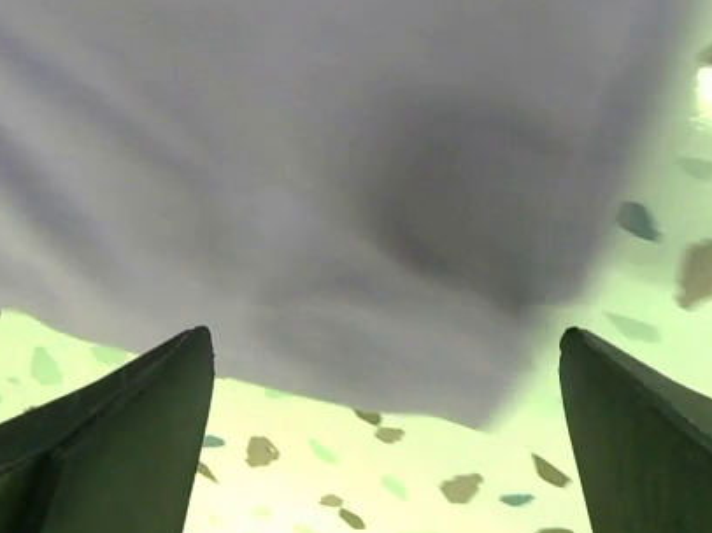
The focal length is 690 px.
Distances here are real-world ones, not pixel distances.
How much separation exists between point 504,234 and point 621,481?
7.1cm

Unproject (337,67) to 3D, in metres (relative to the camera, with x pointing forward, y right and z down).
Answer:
(0.148, -0.004, -0.043)

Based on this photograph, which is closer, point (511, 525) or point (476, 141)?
point (476, 141)

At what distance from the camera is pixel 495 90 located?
142 mm

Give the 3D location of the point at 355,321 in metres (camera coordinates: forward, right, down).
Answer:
(0.196, 0.000, 0.016)

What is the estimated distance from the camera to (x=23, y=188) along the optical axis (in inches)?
7.71

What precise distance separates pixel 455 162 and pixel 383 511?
5.96 inches

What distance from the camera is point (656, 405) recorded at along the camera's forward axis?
3.80 inches

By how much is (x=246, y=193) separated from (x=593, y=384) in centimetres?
9.7

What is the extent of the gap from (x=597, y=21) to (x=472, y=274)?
0.07 metres

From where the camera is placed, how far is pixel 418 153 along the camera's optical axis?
156 mm

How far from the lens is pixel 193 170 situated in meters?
0.18

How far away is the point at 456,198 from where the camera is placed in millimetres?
162

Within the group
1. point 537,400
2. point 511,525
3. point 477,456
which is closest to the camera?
point 537,400

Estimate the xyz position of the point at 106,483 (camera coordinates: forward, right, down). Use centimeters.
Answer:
(9.5, -3.4, 2.9)

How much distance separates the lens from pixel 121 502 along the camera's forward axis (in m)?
0.10

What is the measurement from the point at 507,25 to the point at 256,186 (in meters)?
0.07

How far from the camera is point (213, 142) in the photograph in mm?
169

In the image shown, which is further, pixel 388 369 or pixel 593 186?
pixel 388 369

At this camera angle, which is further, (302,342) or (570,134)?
(302,342)

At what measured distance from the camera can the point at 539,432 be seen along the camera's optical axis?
0.21 meters

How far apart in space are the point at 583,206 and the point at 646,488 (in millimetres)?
74

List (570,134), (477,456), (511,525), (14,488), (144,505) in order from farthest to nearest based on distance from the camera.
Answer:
(511,525) > (477,456) > (570,134) > (144,505) > (14,488)
